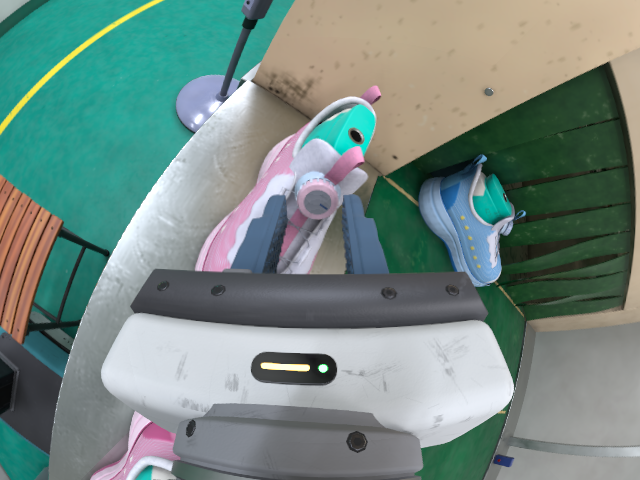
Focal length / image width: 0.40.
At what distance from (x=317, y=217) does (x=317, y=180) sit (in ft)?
0.08

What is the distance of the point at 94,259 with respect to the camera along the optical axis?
2.368ft

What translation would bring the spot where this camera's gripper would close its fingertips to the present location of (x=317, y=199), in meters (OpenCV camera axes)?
(0.002, -0.006, 0.003)

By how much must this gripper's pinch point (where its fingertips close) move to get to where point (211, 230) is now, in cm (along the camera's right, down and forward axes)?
(-10.2, 1.1, 7.3)

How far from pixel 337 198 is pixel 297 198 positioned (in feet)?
0.09

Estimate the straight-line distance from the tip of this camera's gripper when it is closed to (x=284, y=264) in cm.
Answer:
5.5

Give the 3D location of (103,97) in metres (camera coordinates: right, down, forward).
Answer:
(-1.042, -0.686, 0.794)

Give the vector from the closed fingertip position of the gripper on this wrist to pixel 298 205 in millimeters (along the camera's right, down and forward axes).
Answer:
(-11, -3, 6)

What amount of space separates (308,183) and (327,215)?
2.6cm

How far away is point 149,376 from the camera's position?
0.05 metres

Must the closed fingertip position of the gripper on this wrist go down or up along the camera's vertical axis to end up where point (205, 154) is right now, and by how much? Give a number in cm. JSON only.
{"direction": "up", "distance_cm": 7.0}

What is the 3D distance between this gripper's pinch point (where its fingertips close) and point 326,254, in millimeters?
137

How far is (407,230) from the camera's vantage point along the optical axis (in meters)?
0.38

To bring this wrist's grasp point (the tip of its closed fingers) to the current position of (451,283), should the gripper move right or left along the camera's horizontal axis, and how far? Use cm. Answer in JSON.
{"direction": "right", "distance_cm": 4.5}

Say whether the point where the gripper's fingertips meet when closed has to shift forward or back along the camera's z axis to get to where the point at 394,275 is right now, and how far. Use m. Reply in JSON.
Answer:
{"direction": "back", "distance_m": 0.085}

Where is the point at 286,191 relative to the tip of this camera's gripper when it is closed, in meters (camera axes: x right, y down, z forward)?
(-0.020, -0.014, 0.018)

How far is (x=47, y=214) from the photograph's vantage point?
1.168 ft

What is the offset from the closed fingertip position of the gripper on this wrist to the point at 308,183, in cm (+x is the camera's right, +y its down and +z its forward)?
(-0.4, -1.6, -0.1)

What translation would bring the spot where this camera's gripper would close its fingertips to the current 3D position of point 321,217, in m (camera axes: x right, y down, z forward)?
(0.004, 0.005, 0.011)

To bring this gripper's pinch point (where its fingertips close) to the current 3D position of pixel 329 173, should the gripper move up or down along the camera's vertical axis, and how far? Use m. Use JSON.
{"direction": "up", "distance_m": 0.023}
